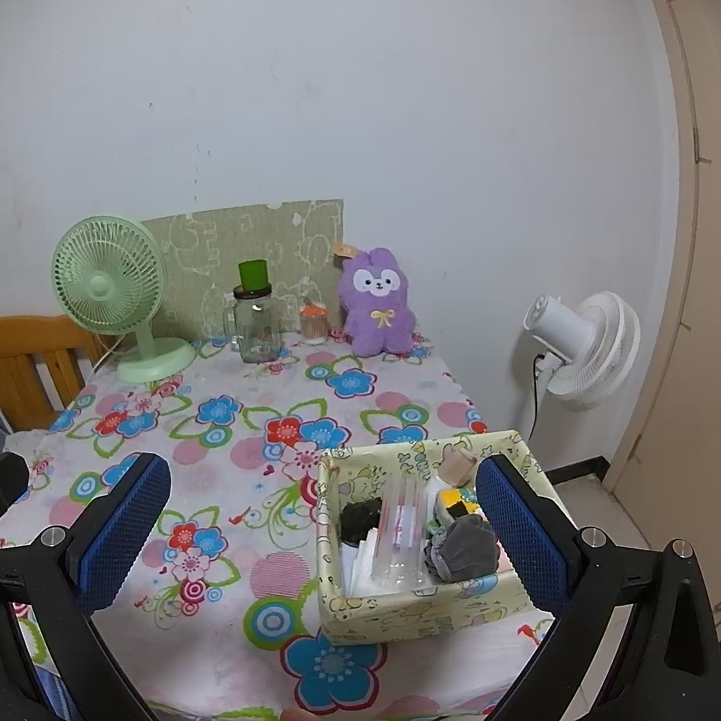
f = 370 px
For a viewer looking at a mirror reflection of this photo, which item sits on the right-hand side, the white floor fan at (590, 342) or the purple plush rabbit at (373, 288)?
The purple plush rabbit
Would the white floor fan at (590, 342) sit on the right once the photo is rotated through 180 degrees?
No
